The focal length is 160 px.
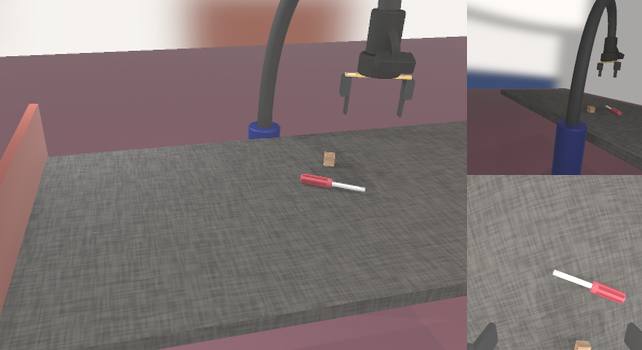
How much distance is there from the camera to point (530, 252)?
27.0 cm

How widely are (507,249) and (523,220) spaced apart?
5.5cm

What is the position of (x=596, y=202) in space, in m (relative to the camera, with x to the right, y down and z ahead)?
(0.075, -0.110, 0.270)

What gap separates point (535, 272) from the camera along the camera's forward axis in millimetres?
272

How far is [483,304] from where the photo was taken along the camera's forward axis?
0.271 m

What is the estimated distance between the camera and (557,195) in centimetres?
26.6

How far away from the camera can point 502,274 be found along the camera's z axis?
0.269m

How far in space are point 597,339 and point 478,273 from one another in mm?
264

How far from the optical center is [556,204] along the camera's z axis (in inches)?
10.51

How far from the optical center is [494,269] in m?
0.268

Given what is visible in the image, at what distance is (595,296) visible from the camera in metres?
0.280

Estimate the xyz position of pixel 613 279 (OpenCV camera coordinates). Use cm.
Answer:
(10.8, 2.9, 28.0)

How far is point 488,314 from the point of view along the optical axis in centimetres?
27.2

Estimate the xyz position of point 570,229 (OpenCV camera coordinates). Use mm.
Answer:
(27, -56, 271)
